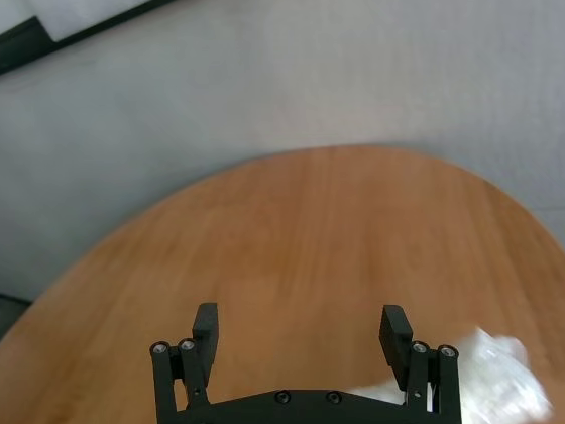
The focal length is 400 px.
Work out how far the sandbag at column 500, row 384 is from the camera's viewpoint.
about 24.3 cm
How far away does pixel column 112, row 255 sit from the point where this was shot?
about 53.9 cm
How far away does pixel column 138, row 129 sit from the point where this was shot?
about 70.1 cm
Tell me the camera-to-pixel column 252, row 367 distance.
about 31.8 cm
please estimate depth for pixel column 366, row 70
about 46.3 cm
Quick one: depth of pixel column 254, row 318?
about 35.9 cm
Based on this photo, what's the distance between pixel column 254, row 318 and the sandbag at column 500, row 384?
about 19.6 cm
